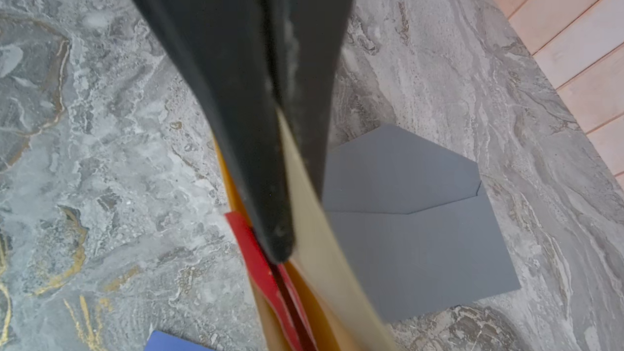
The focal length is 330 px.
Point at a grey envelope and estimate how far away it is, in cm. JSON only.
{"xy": [405, 201], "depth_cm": 31.8}
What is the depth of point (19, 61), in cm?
24.3
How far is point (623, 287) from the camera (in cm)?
38.4
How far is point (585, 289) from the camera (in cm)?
36.1
